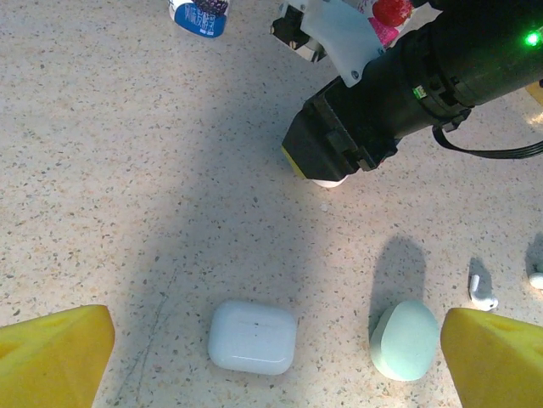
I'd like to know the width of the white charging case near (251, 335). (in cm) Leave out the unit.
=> 5.9
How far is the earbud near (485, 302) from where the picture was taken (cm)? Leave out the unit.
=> 29.5
